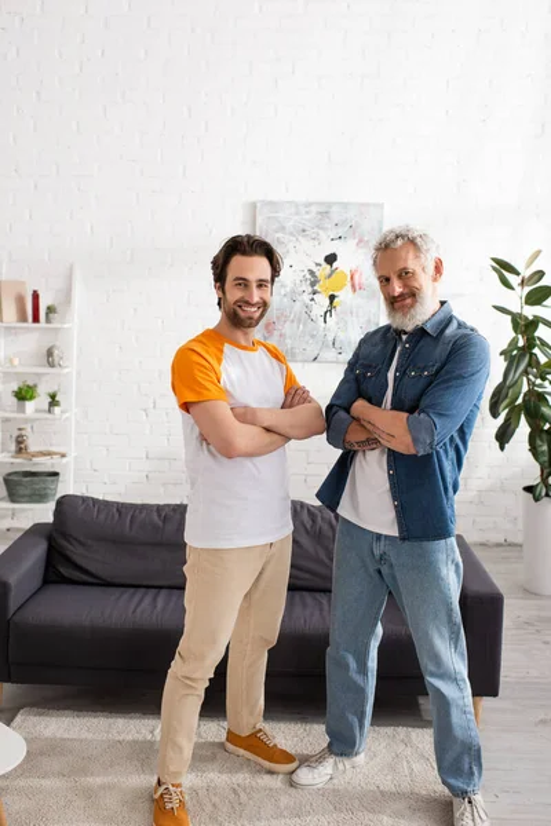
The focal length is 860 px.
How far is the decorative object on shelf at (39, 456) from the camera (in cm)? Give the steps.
Opposite edges: (11, 456), (66, 454)
Actual size ≈ 34.7 cm
Size in pixels = √((66 − 11)² + (456 − 454)²) = 55 px
Distance from the camera = focal length × actual size / size in pixels = 860 × 34.7 / 55 = 542.6 cm
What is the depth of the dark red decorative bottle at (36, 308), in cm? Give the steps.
Opposite edges: (35, 289), (35, 323)
Actual size ≈ 21.7 cm
Size in pixels = 323 − 289 = 34 px
Distance from the camera = focal length × actual size / size in pixels = 860 × 21.7 / 34 = 548.9 cm
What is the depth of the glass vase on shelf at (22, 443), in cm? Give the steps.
Opposite edges: (22, 426), (22, 455)
Actual size ≈ 18.7 cm
Size in pixels = 455 − 426 = 29 px
Distance from the camera = focal length × actual size / size in pixels = 860 × 18.7 / 29 = 554.6 cm
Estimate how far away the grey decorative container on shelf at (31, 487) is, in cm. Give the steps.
Opposite edges: (3, 481), (59, 482)
Actual size ≈ 35.0 cm
Size in pixels = √((59 − 3)² + (482 − 481)²) = 56 px
Distance from the camera = focal length × actual size / size in pixels = 860 × 35.0 / 56 = 537.5 cm
